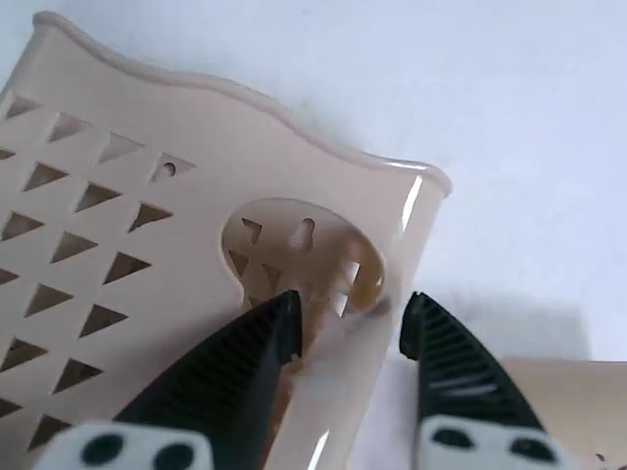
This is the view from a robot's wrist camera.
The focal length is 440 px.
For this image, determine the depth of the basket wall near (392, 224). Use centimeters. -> Maybe 15.4 centimeters.
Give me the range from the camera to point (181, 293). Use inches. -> It's roughly 5.4 inches from the lens.
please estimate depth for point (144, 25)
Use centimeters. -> Close to 20.9 centimeters.
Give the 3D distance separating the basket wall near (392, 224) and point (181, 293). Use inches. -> My estimate is 2.9 inches.
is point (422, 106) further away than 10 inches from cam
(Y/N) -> N.
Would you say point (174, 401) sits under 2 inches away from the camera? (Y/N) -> N.
